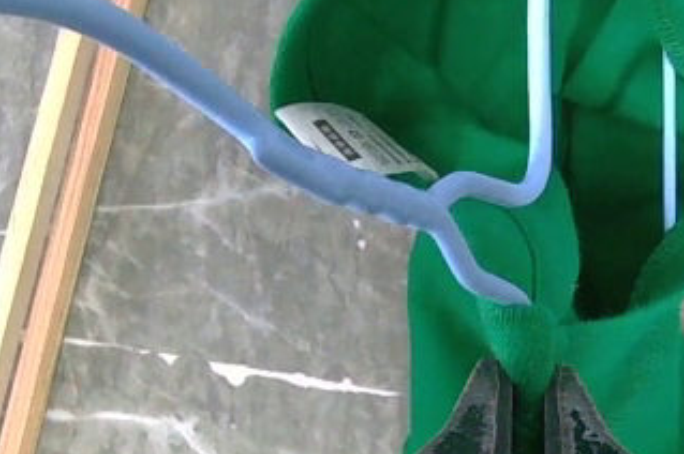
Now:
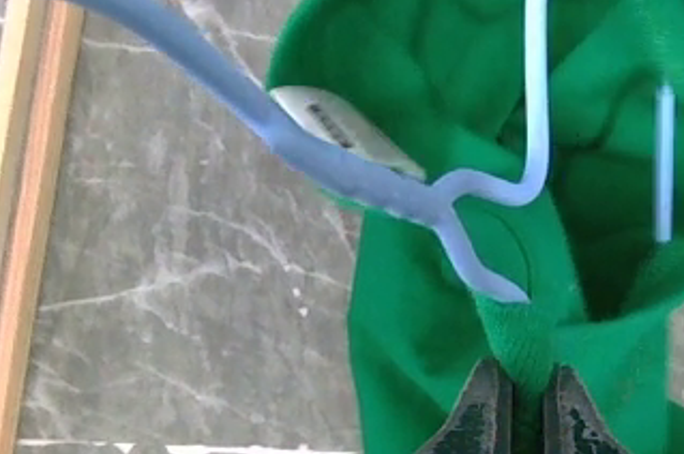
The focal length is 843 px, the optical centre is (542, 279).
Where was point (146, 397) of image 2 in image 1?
[195, 310]
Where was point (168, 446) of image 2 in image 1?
[211, 363]
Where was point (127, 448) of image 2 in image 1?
[171, 359]
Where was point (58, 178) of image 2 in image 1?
[128, 81]
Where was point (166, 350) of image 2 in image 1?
[219, 266]
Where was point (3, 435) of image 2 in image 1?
[50, 331]
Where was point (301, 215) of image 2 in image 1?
hidden
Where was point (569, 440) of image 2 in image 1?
on the gripper
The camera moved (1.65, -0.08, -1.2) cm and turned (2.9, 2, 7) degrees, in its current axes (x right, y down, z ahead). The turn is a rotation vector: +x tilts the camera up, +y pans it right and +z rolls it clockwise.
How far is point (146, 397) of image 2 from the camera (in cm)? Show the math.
In image 1: (195, 310)
Lens distortion: small
Corrected for the turn = (195, 310) rotated by (-2.9, -2, -7) degrees = (168, 398)
Parallax in x = 168 − 146 = 22 px
Pixels from centre = 168 − 542 = -374 px
Depth = (focal length × move right − pixels from centre × move ahead) ÷ parallax = (843 × 1.65 − (-374) × (-1.2)) ÷ 22 = (1390.95 − 448.8) ÷ 22 = 942.15 ÷ 22 = 42.8 cm
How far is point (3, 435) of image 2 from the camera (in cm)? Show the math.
In image 1: (50, 331)
Lens distortion: too large to triangulate
Depth by eye ≈ 42.4 cm
